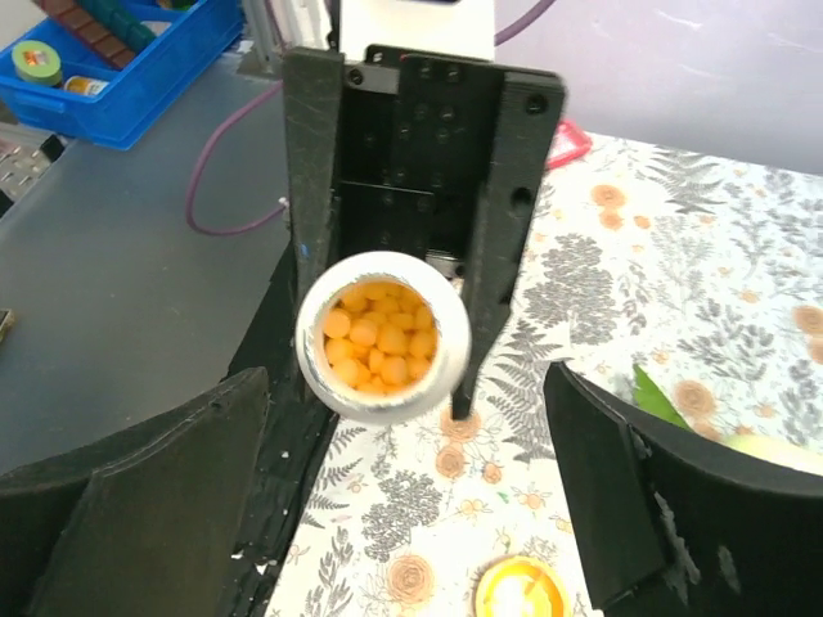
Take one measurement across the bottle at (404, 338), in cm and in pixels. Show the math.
True span ~ 5.1 cm
Endpoints: (295, 338), (470, 338)
Span in pixels = 470 - 295 = 175 px
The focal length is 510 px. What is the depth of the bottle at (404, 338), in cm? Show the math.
Depth = focal length * true span / span in pixels = 510 * 5.1 / 175 = 14.9 cm
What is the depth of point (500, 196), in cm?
18.1
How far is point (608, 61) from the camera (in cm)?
66.8
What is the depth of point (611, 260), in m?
0.59
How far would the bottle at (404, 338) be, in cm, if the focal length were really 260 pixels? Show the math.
Depth = focal length * true span / span in pixels = 260 * 5.1 / 175 = 7.6 cm
